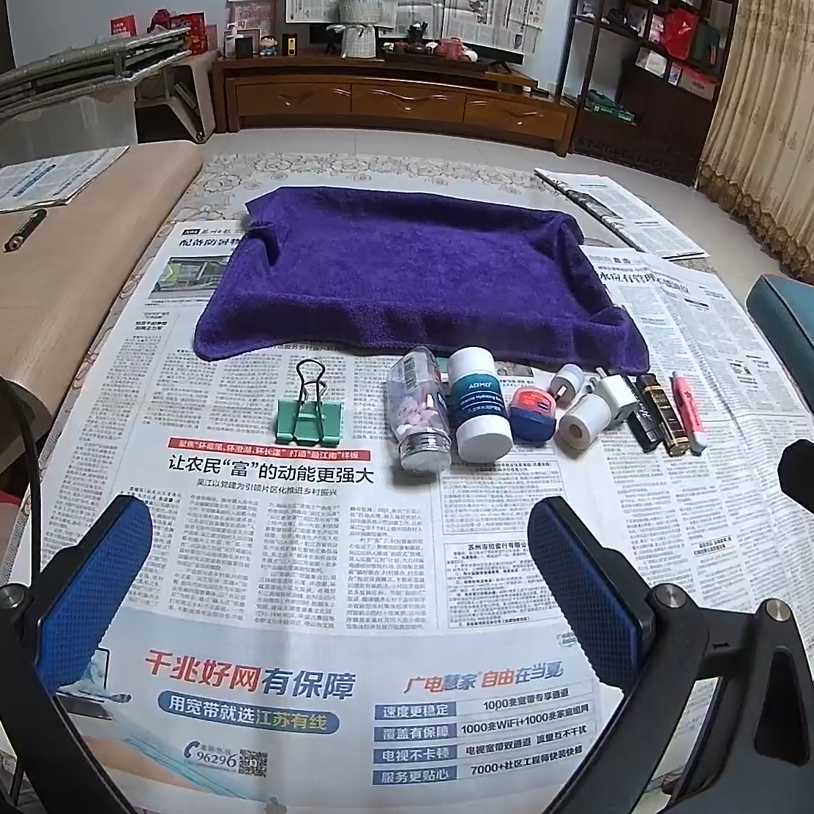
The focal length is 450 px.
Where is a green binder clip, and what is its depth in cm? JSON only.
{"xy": [310, 422], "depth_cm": 29.3}
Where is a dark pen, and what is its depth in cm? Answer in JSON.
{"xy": [28, 227], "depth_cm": 39.0}
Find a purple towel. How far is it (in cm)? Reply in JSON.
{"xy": [346, 266], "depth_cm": 41.6}
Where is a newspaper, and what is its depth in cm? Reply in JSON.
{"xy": [334, 626], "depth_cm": 20.8}
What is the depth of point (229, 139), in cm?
189.3
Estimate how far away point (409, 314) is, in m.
0.328
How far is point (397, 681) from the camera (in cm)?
18.8
